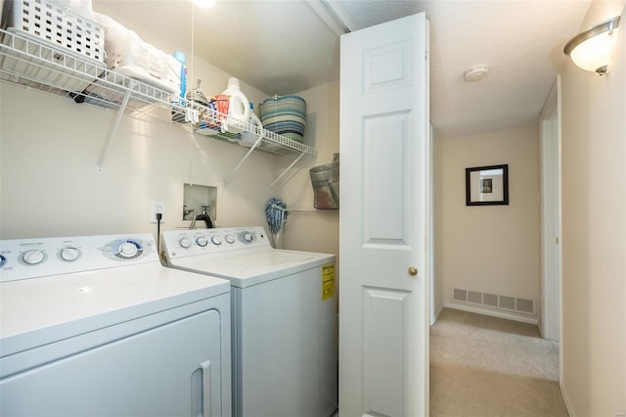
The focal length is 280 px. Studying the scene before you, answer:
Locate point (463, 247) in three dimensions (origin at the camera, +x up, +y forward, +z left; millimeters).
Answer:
(-482, 3451, -1875)

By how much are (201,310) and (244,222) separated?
4.00 ft

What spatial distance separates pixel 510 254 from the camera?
3162mm

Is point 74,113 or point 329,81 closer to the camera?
point 74,113

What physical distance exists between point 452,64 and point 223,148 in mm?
1680

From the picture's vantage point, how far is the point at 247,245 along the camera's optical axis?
1878 mm

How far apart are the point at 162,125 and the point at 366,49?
1248 millimetres

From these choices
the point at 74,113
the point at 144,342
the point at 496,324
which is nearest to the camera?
the point at 144,342

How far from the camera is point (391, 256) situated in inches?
53.5

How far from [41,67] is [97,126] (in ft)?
1.42

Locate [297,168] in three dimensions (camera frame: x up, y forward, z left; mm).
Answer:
(338, 2359, 129)

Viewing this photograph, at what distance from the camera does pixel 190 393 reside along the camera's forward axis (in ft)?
3.01

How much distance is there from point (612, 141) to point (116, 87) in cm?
201

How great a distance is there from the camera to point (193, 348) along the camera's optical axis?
3.04 feet

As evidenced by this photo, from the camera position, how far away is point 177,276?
115 cm

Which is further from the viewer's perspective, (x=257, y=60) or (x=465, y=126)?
(x=465, y=126)

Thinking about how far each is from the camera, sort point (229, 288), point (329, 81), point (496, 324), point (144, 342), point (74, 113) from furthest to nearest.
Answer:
point (496, 324), point (329, 81), point (74, 113), point (229, 288), point (144, 342)

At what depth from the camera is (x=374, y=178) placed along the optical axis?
4.65 ft

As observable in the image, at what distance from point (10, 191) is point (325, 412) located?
187cm

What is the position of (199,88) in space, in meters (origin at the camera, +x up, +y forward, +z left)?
(0.75, 1.72, 0.71)

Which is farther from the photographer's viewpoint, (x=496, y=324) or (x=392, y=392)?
(x=496, y=324)

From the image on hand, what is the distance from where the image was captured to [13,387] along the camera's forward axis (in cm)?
60

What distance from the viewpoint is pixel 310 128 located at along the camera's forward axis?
2.32 meters
